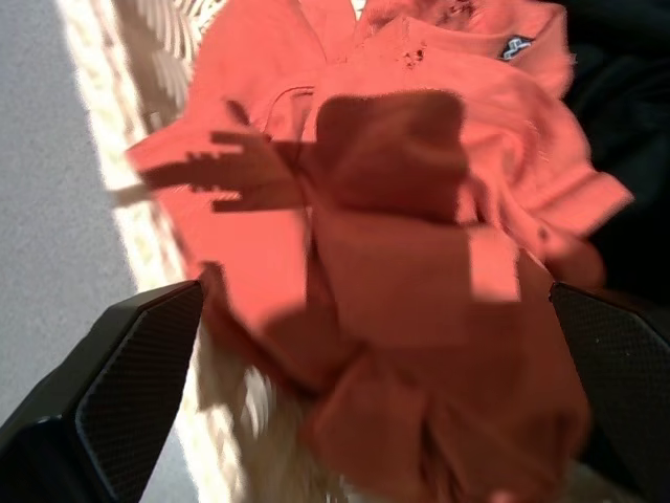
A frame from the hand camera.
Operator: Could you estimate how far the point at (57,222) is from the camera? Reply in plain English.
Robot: The distance between the lens and the point at (57,222) is 53cm.
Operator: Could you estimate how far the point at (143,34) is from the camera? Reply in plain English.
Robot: The distance between the lens and the point at (143,34) is 13cm.
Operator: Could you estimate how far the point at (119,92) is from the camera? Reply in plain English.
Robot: The distance between the lens and the point at (119,92) is 12cm.
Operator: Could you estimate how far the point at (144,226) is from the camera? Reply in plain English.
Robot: The distance between the lens and the point at (144,226) is 13cm.
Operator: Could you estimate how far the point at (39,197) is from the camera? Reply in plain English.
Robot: The distance between the lens and the point at (39,197) is 53cm.
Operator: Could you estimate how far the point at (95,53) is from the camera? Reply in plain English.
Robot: The distance between the lens and the point at (95,53) is 12cm.
